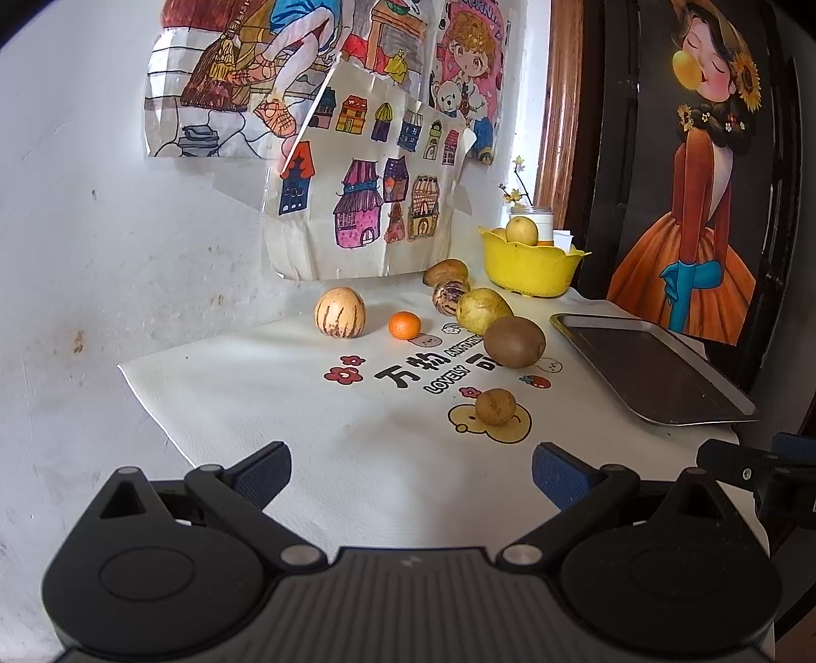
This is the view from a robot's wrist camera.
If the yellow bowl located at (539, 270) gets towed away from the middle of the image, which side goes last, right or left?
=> left
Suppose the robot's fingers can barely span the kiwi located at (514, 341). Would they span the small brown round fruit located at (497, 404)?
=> yes
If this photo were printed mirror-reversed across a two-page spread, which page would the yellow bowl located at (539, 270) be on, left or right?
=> left
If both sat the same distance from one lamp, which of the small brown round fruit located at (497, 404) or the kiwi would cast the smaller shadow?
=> the small brown round fruit
